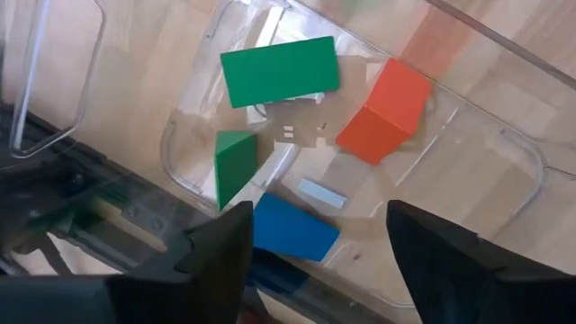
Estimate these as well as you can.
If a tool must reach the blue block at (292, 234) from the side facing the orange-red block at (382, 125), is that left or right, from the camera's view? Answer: right
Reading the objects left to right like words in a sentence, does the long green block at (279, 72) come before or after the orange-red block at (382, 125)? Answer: before
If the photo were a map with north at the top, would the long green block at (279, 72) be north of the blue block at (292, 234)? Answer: yes
